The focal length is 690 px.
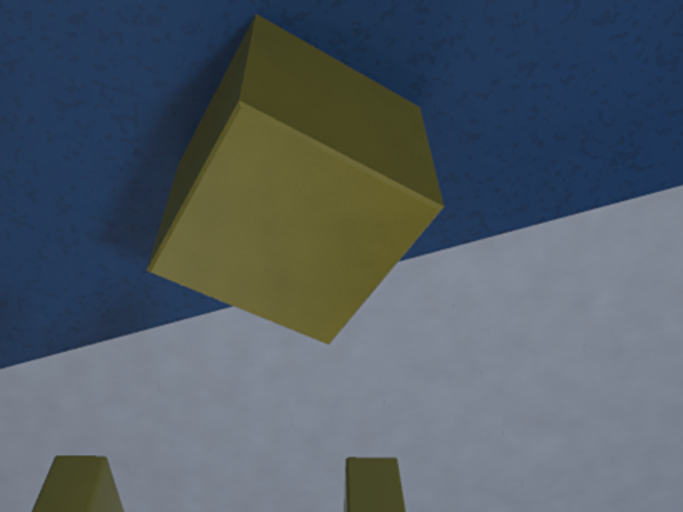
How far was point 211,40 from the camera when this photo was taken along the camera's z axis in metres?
0.223

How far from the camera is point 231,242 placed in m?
0.195

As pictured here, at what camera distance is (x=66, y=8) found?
215mm

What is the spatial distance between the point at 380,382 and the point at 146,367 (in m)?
0.532

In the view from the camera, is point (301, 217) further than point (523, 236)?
No

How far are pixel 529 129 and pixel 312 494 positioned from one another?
5.834 ft

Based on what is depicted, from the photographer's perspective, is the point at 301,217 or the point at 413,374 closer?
the point at 301,217

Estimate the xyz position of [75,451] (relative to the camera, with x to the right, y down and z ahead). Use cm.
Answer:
(-67.6, 49.8, 173.3)

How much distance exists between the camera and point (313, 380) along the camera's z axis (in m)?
1.586

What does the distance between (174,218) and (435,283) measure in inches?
49.07

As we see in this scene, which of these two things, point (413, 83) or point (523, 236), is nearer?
point (413, 83)

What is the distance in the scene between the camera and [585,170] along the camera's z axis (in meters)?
0.256

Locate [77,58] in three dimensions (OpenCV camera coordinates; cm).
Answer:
(-8.5, -6.4, 22.5)

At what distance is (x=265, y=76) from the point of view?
18.8 centimetres

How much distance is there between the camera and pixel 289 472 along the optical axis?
5.933 feet

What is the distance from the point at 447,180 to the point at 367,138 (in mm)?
70

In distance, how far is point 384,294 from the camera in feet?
4.686
